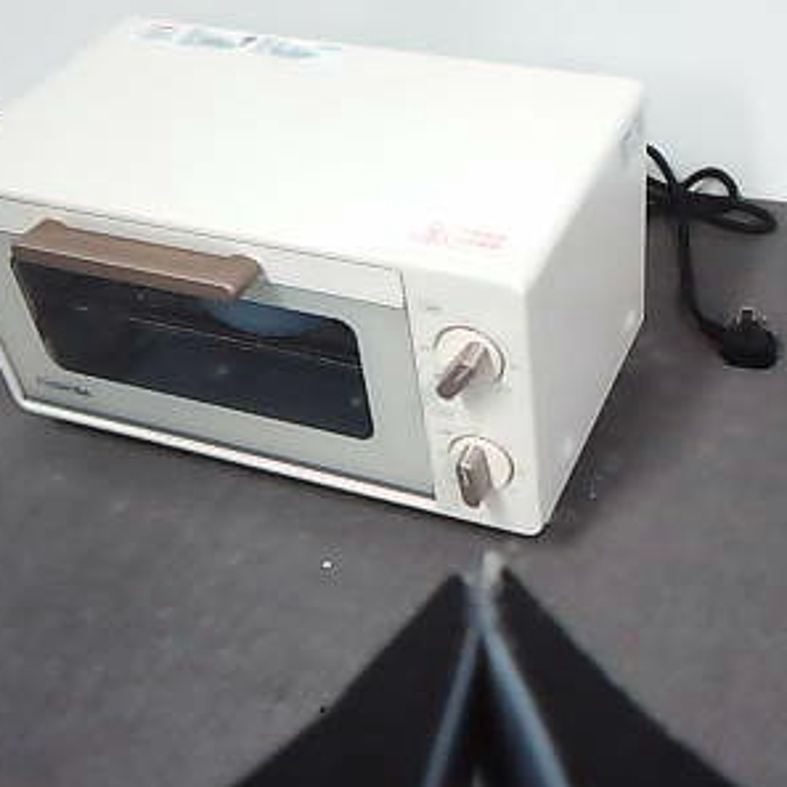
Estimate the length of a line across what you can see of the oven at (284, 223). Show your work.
True span ≈ 26.2 cm
Endpoints: (254, 464), (307, 40)
Apparent span = √((307 - 254)² + (464 - 40)²) = 427 px
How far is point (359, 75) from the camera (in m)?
0.708
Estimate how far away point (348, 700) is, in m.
0.098
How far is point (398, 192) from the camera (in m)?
0.610
